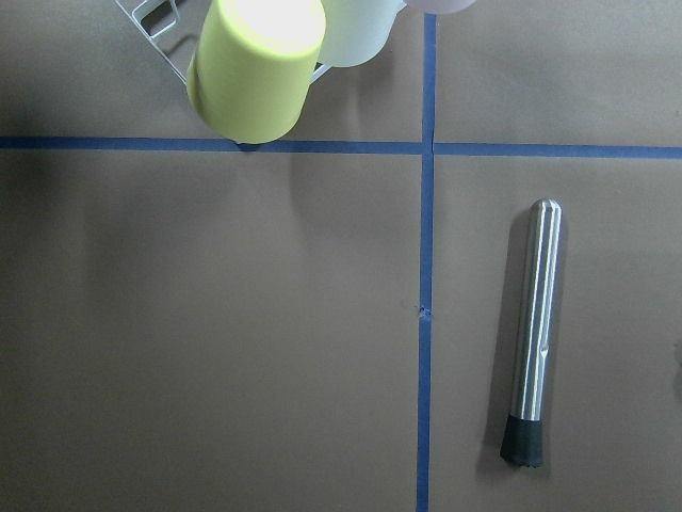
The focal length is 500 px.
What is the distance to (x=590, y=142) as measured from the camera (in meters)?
0.402

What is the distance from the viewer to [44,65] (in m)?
0.395

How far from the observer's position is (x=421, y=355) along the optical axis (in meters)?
0.402

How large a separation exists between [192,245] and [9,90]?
192 mm

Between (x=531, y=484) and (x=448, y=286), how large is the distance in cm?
17.6

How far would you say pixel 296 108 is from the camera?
29.6cm

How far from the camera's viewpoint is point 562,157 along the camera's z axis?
1.319 ft

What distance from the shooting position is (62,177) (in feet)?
1.300

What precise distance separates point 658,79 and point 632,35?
41mm

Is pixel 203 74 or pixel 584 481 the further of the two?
pixel 584 481

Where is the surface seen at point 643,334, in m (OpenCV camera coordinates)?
(0.247, 0.062, 0.404)

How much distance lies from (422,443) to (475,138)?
25.1 centimetres

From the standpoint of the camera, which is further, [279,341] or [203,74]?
[279,341]

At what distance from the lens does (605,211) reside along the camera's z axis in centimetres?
40.3

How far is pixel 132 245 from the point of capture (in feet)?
1.304

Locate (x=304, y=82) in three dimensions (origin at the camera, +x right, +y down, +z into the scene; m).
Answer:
(-0.021, -0.098, 0.276)

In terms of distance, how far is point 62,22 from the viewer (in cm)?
39.5

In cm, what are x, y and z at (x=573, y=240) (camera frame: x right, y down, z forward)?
(18.9, -1.5, 40.3)

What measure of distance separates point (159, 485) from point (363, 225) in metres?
0.267

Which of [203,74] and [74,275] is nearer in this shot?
[203,74]

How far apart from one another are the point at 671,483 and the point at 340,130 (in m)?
0.398
